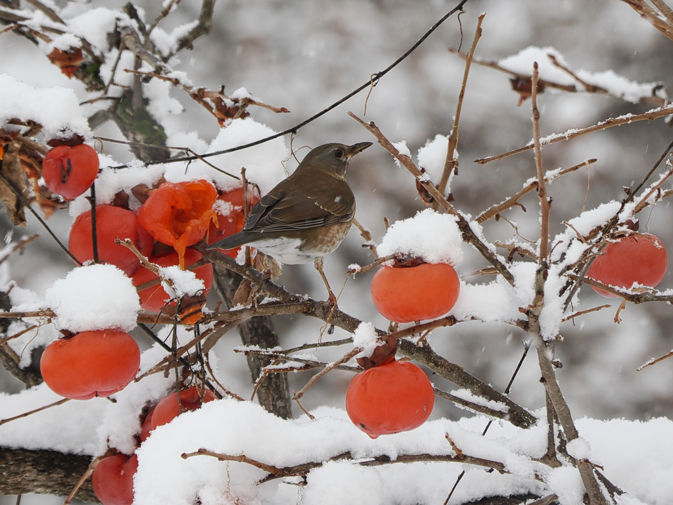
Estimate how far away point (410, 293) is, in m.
4.892
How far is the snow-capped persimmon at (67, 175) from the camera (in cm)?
503.5
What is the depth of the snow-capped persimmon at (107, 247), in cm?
504.9
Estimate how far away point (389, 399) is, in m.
4.894
